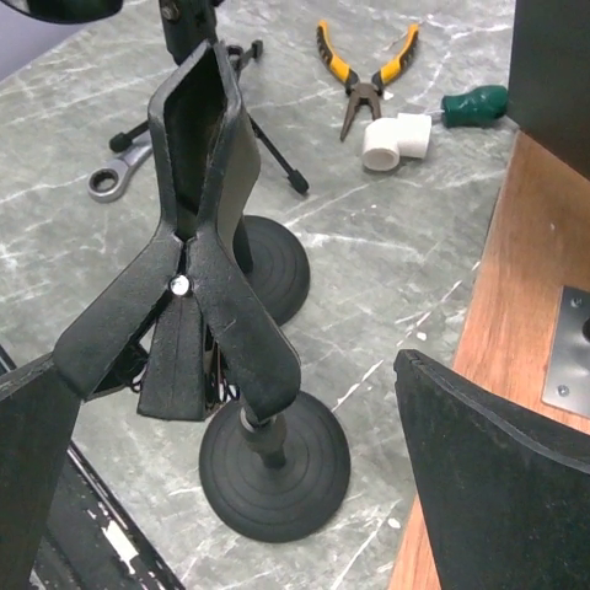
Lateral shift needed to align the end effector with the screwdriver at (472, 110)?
20.6 cm right

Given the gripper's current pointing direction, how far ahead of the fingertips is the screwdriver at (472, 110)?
36.6 cm

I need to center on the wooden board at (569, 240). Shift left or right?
Right

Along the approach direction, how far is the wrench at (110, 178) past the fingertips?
33.5 cm

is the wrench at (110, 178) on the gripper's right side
No

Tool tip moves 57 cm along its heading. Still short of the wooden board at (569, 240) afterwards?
No

